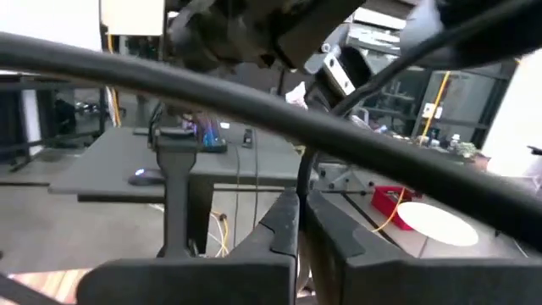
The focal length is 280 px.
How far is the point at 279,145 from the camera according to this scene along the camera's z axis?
1173 millimetres

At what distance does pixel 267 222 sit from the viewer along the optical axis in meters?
0.075

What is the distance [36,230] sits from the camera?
1.817m

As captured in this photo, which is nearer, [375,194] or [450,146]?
[450,146]

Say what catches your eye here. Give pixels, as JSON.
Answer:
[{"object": "cord", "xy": [303, 174]}]

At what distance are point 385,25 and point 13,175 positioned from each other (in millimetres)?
4247

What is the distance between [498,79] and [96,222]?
18.286 feet

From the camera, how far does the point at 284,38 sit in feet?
0.489

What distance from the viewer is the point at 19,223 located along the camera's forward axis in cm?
184.7

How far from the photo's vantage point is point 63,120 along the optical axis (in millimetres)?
2864

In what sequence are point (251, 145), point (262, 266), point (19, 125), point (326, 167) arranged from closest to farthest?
point (262, 266) < point (251, 145) < point (19, 125) < point (326, 167)

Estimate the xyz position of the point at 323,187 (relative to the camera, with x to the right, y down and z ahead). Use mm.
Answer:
(588, 429, 3398)

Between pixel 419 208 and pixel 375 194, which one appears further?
pixel 375 194

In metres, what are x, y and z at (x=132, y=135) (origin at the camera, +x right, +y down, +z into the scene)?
(-0.629, -0.078, 1.189)

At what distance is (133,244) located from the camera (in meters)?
1.859

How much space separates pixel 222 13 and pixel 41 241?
2.242 m

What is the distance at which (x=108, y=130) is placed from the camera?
119.4 centimetres

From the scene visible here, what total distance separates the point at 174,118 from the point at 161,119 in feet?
0.075
